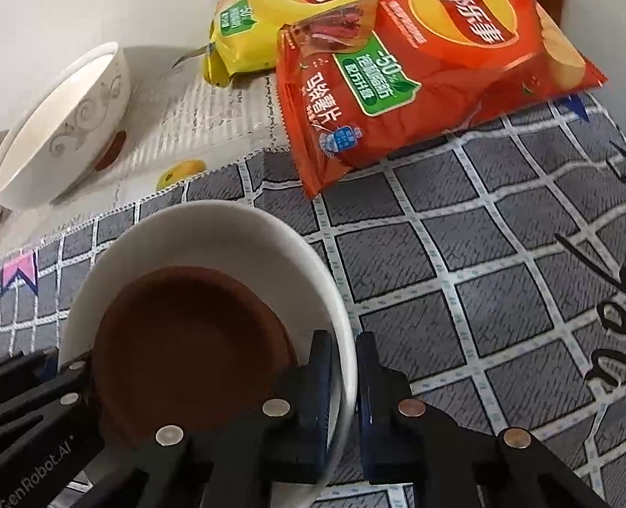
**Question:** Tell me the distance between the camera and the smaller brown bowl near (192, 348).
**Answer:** 12.0 cm

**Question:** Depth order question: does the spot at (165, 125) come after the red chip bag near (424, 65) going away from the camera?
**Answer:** yes

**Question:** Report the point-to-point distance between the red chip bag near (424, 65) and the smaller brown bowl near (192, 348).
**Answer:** 16.2 cm

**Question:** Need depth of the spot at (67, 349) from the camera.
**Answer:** 11.5 cm

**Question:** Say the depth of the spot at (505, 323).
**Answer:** 12.6 cm

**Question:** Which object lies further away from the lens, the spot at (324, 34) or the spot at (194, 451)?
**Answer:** the spot at (324, 34)

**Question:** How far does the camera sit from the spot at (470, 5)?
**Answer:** 13.9 cm

